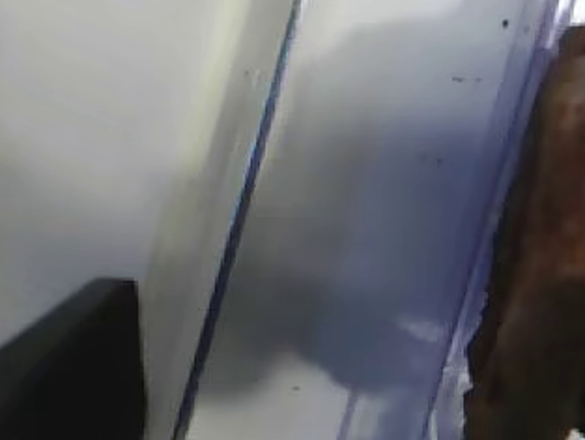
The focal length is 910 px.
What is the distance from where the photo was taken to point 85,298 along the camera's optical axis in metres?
0.113

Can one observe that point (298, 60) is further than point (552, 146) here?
Yes

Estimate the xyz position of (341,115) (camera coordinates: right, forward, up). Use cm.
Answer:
(1.2, 21.9, 2.5)

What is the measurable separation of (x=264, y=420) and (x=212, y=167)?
6.5cm

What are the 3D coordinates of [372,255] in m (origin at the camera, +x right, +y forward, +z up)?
(0.020, 0.224, -0.009)

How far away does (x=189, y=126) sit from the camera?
0.222 meters

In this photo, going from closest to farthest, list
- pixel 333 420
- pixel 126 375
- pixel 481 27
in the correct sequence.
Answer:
pixel 126 375 < pixel 481 27 < pixel 333 420

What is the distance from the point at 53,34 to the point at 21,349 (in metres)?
0.138

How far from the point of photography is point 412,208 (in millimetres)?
221

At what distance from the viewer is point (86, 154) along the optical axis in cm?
22.5

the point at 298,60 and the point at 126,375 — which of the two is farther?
the point at 298,60

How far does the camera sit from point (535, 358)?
12.9cm

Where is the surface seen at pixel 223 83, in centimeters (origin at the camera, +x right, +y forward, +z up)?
(-1.7, 21.9, 3.3)

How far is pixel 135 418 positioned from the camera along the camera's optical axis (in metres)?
0.122

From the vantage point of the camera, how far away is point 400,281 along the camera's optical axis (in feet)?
0.737

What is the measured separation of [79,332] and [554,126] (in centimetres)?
7.2

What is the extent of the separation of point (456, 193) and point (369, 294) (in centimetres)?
3.3

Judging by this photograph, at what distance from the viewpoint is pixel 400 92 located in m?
0.217

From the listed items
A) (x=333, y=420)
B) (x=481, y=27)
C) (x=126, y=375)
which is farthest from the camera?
(x=333, y=420)

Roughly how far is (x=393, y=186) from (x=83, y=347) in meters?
0.131

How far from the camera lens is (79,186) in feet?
0.745

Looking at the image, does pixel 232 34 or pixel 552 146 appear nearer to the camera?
pixel 552 146

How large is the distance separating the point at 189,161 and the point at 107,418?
11.9cm
